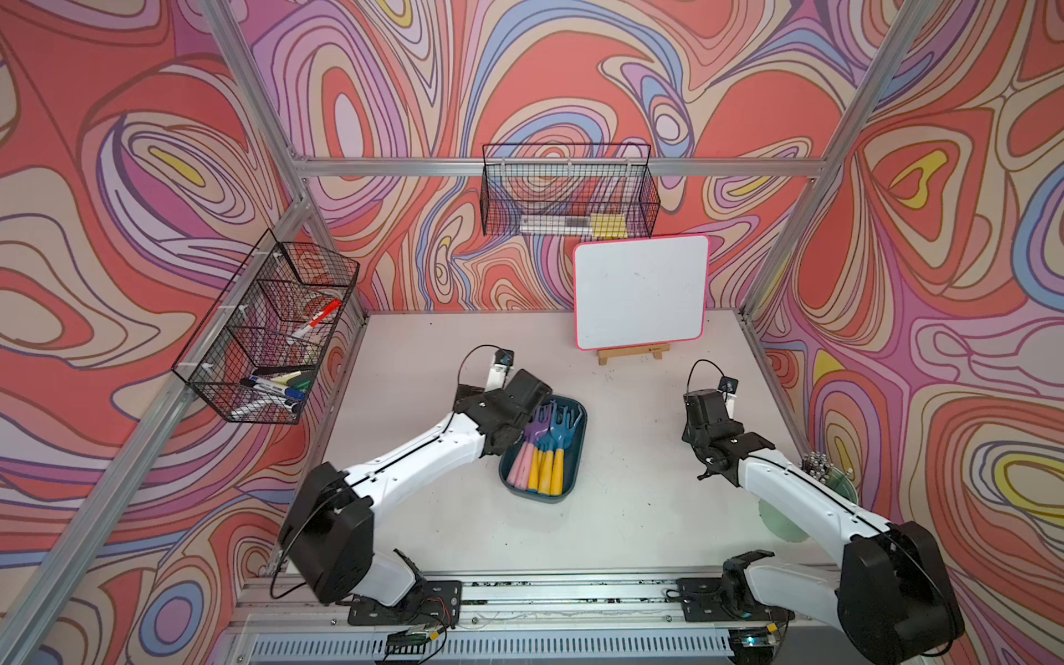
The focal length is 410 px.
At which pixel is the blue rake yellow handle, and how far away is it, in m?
(563, 430), 0.908 m
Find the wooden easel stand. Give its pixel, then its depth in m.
(603, 354), 1.078 m
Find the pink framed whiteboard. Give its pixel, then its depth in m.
(638, 291), 1.036 m
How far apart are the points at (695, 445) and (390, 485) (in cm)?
50.7
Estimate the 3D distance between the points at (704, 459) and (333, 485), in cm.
55.1
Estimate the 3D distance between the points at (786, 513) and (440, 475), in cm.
45.8
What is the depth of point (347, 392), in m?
1.05
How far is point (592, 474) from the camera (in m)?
0.91
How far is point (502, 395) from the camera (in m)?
0.66
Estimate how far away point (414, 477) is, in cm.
48.2
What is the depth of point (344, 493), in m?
0.47
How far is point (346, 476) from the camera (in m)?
0.45
